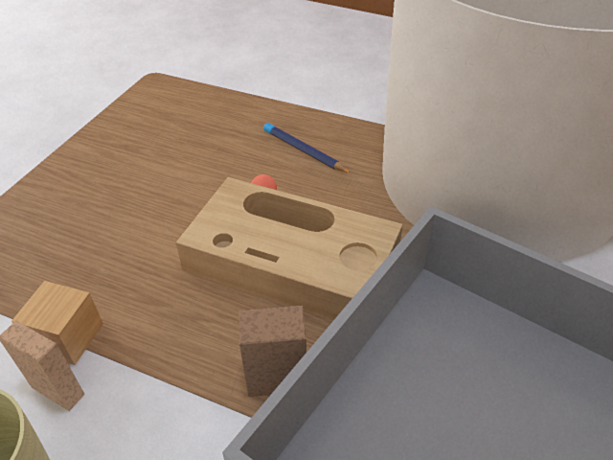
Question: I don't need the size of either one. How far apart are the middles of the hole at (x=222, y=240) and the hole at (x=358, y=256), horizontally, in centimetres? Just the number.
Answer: 11

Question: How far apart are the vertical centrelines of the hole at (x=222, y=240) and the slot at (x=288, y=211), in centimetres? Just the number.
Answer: 6

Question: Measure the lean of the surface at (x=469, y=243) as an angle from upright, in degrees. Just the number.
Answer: 0

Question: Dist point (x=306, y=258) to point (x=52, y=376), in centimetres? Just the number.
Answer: 20

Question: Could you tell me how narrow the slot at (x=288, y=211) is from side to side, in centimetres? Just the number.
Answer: 3

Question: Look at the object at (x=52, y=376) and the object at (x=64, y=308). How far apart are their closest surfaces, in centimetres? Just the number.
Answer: 1

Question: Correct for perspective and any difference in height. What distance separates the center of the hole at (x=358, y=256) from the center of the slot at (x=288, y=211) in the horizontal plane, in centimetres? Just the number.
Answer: 8

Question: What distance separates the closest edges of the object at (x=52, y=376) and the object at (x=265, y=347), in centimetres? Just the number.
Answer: 12

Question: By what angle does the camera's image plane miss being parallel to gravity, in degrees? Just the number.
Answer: 45

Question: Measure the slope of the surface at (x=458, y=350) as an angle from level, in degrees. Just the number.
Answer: 0

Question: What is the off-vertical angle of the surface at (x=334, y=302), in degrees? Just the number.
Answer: 0

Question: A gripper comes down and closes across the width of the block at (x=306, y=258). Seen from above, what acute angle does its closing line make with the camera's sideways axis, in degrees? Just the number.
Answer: 66

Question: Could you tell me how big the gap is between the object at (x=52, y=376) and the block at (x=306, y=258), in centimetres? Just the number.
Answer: 13

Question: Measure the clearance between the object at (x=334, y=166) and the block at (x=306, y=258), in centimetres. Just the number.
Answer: 8

